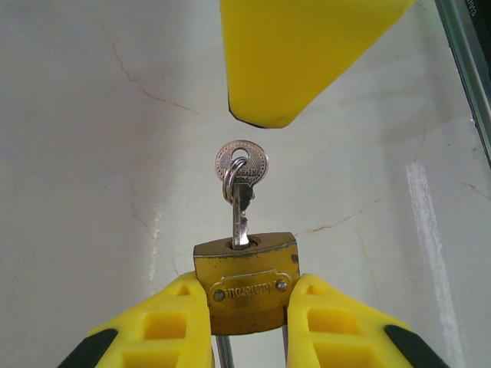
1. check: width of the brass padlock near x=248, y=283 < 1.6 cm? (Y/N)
N
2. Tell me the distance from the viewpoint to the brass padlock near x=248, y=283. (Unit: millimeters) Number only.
82
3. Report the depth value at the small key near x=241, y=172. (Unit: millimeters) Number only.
89
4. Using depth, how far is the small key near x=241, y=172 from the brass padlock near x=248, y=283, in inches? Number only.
1.2
